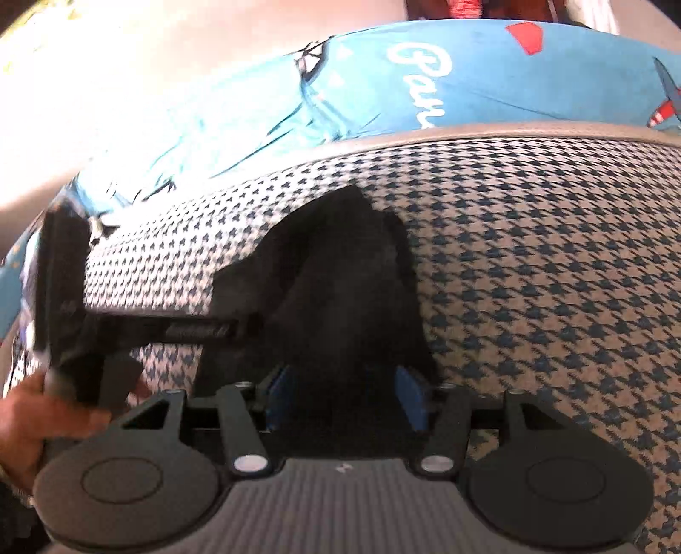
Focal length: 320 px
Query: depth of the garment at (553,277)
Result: approx. 21 cm
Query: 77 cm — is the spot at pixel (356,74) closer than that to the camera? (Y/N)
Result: Y
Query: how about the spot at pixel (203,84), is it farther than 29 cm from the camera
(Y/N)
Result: Y
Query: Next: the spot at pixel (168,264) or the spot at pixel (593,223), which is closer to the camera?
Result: the spot at pixel (593,223)
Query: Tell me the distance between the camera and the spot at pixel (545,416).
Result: approx. 7 cm
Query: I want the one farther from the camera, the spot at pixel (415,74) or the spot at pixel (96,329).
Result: the spot at pixel (415,74)
